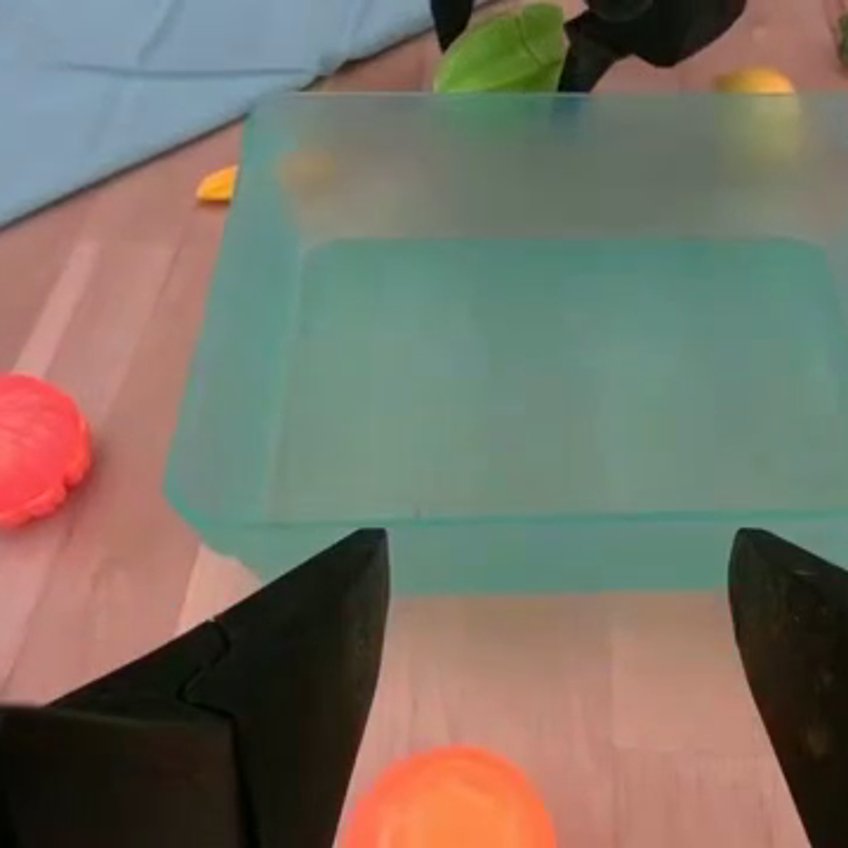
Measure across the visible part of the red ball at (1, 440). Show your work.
True size ≈ 5.0 cm
Edge pixels: (1, 375), (1, 526)
Size in pixels = 526 - 375 = 151 px
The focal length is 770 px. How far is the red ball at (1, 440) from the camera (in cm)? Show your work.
Depth = focal length · true size / size in pixels = 770 · 5.0 / 151 = 25.5 cm
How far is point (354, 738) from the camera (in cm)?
9.0
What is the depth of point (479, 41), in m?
0.379
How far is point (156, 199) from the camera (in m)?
0.354
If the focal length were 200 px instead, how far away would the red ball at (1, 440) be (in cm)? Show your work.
Depth = focal length · true size / size in pixels = 200 · 5.0 / 151 = 6.6 cm
